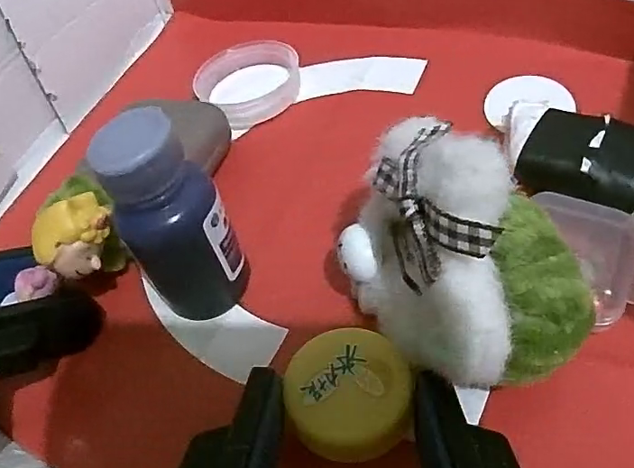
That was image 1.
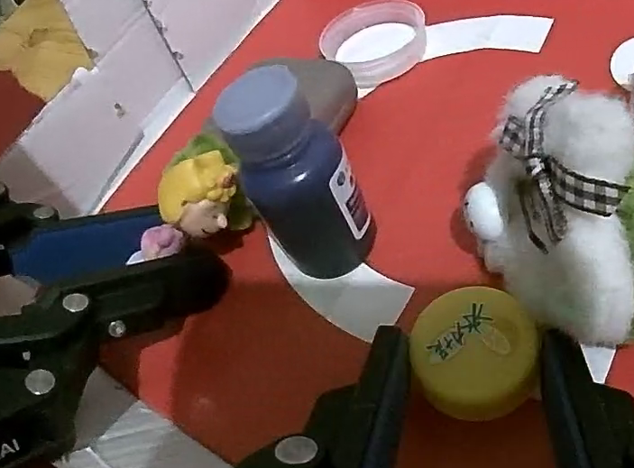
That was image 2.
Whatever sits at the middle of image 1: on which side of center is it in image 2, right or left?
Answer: Right
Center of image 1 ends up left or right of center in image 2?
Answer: Right
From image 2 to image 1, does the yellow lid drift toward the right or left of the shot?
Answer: Left
